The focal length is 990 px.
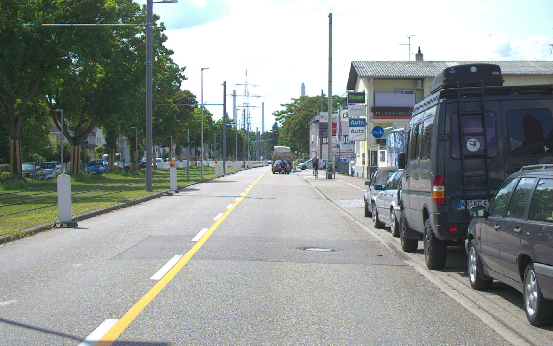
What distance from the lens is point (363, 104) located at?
2715 inches

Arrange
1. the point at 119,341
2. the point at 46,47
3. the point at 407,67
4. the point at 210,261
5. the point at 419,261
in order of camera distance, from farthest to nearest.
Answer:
the point at 407,67, the point at 46,47, the point at 419,261, the point at 210,261, the point at 119,341

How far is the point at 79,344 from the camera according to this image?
302 inches

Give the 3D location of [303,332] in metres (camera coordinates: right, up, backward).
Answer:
(0.25, -1.41, -8.59)

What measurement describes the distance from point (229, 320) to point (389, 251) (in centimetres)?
807

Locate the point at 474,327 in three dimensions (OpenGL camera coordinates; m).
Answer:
(1.84, -1.44, -9.10)

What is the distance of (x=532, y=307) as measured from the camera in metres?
9.00

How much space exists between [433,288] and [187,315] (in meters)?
3.81

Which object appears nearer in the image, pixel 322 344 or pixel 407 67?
pixel 322 344

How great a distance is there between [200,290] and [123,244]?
6.01 m

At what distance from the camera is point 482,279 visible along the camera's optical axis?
37.8 ft

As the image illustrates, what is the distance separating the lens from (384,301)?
1066 centimetres

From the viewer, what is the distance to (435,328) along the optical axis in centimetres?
909

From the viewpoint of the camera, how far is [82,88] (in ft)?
228

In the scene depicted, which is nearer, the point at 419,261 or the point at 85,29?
the point at 419,261

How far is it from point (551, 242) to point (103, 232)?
12783 mm

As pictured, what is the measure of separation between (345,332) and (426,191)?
21.3 ft

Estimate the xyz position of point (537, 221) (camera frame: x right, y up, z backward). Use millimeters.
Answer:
(2429, -475, -9112)

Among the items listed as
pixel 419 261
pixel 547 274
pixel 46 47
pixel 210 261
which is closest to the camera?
pixel 547 274

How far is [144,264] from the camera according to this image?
13.6 metres

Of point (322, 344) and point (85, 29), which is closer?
point (322, 344)

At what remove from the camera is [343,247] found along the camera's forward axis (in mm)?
17293

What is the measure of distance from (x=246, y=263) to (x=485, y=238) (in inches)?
156
